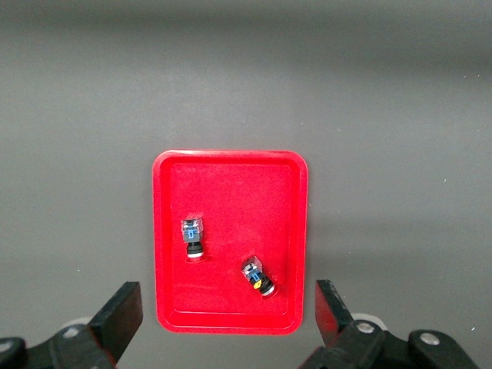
1. how far ahead along the gripper direction is the red tray at pixel (231,165)
0.375 m
2. Which one, up or down in the camera frame, makes the tool point straight at the red tray at pixel (231,165)?
Up
